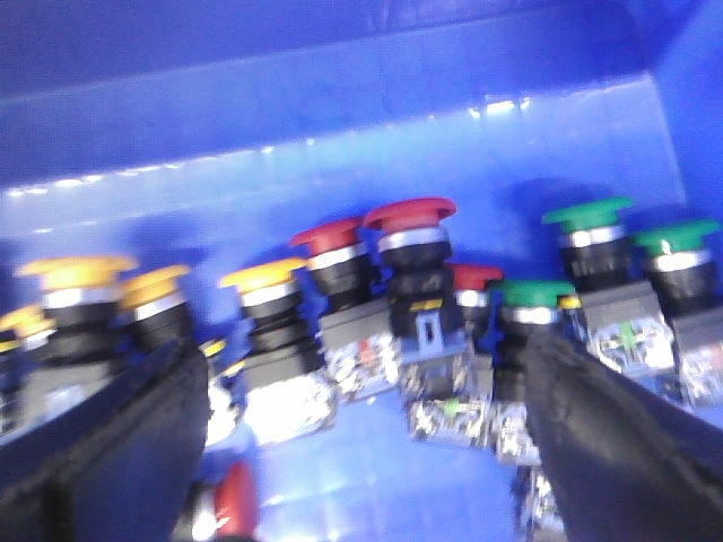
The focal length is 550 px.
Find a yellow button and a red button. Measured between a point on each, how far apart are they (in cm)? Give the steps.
Yellow button: at (149, 287), depth ≈ 23.2 cm
Red button: at (423, 211), depth ≈ 21.8 cm
Offset across the image ≈ 11.7 cm
Depth offset = 23.2 - 21.8 = 1.4 cm
Straight-line distance = sqrt(offset across the image^2 + depth offset^2) = sqrt(11.7^2 + 1.4^2) = 11.8 cm
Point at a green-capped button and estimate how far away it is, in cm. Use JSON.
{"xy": [599, 213], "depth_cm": 24.3}
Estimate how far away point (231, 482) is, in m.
0.231
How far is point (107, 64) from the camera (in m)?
0.258
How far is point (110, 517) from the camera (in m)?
0.075
